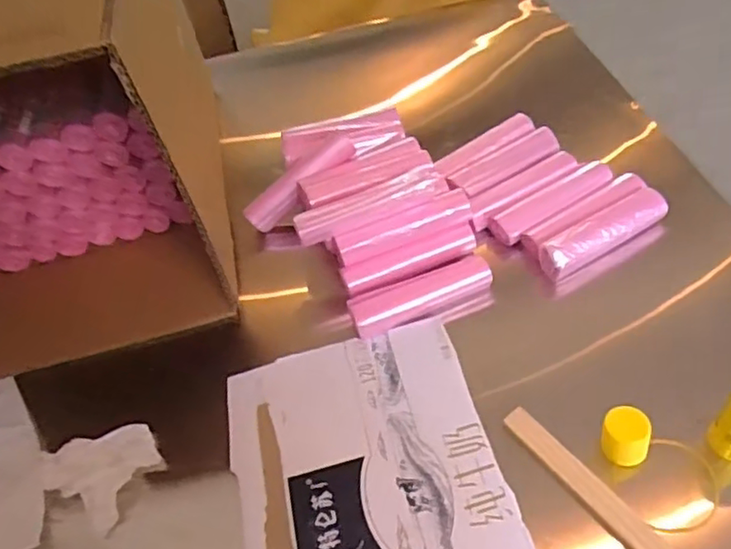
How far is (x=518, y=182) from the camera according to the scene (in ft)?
1.921

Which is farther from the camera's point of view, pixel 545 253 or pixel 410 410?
pixel 545 253

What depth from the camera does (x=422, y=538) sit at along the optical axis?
40.1 cm

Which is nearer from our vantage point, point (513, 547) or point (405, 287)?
point (513, 547)

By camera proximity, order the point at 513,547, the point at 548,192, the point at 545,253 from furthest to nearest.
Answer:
the point at 548,192
the point at 545,253
the point at 513,547

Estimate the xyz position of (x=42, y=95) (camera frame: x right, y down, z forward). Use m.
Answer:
(-0.291, -0.161, 0.571)

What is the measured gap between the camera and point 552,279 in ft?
1.709

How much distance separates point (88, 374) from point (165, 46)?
32.0cm

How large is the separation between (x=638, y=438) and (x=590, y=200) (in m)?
0.235

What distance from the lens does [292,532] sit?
416mm

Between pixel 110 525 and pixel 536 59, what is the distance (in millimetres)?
651

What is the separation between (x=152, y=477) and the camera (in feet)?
1.565

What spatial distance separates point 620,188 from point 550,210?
0.066 metres

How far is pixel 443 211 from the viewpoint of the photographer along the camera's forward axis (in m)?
0.542

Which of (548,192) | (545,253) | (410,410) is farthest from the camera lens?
(548,192)

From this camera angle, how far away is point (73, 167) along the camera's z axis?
565 millimetres

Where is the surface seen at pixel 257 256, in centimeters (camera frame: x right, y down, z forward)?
(-10.4, -1.7, 60.3)

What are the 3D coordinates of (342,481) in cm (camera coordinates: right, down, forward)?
(-1.6, 14.5, 43.6)

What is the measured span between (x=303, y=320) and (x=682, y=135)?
140.2 cm

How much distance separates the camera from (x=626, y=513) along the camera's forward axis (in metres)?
0.385

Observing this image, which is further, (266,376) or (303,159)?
(303,159)

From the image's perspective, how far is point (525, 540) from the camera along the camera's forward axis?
38.7 cm

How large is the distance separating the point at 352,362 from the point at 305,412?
0.181ft
